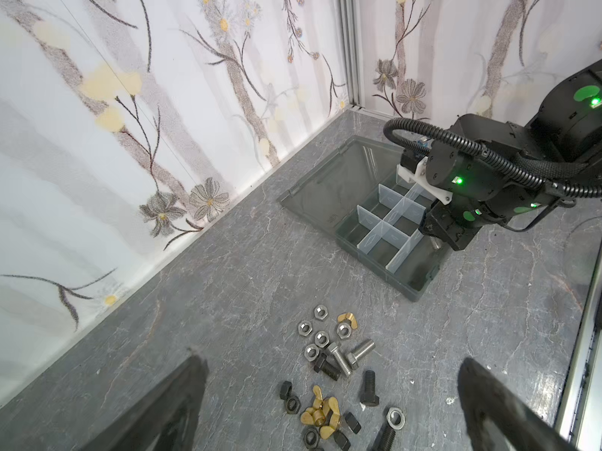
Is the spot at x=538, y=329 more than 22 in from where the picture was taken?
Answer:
No
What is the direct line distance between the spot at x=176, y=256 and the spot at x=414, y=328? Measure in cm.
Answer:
Approximately 54 cm
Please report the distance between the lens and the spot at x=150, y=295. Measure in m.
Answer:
Approximately 0.56 m
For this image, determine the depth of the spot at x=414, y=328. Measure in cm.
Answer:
Approximately 39 cm
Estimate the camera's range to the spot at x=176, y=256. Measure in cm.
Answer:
Approximately 63 cm
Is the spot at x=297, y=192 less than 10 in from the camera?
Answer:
No
